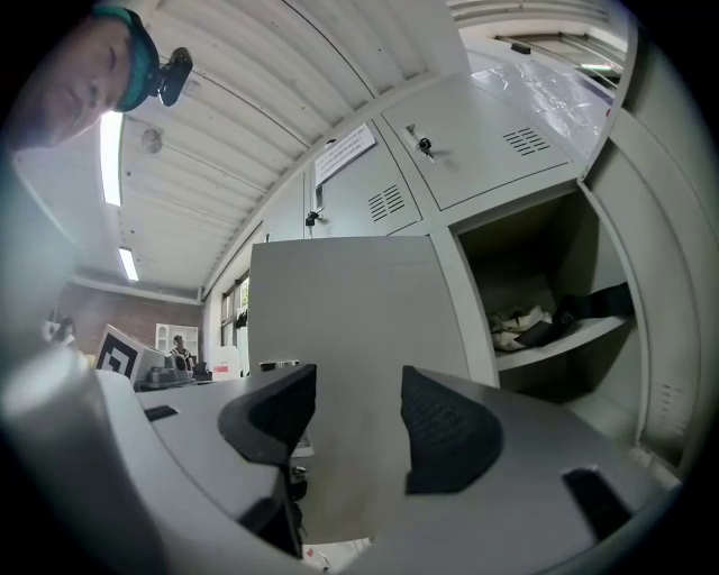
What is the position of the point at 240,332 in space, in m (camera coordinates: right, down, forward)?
(-1.987, 0.828, 2.453)

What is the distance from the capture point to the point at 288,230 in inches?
19.84

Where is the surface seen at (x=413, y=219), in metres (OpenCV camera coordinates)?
(0.094, -0.110, 0.273)

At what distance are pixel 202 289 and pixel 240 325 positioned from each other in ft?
6.813

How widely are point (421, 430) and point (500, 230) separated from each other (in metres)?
0.353

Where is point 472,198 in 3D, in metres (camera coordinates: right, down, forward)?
(0.178, -0.135, 0.222)

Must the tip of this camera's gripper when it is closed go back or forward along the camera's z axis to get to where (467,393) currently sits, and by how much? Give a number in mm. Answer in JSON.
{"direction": "back", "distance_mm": 53}

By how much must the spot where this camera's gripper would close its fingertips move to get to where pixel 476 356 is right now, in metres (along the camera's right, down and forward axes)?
(0.165, 0.045, 0.085)

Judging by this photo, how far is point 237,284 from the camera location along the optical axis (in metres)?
2.884

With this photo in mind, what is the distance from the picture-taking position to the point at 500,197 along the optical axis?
19.5 centimetres

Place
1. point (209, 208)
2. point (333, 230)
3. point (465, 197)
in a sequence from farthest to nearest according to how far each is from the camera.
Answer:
point (209, 208), point (333, 230), point (465, 197)

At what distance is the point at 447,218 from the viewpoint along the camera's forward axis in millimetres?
240

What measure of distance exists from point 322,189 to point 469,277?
429mm

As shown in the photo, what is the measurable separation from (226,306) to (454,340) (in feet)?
14.205

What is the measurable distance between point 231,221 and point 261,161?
105.8 cm

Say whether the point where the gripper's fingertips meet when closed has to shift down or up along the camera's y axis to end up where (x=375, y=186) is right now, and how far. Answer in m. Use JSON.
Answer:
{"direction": "up", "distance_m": 0.260}

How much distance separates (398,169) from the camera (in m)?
0.307

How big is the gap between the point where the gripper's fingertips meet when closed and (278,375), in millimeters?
49

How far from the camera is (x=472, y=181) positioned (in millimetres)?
222

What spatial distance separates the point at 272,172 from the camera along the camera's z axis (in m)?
1.475

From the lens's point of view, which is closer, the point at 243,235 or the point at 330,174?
the point at 330,174

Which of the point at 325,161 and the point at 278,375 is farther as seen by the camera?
the point at 325,161

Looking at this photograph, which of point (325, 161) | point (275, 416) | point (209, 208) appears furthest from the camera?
point (209, 208)

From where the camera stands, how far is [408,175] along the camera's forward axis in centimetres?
29.1

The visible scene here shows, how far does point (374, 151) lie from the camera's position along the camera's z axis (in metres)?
0.354

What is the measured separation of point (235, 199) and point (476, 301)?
2.411 meters

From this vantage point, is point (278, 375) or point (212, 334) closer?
point (278, 375)
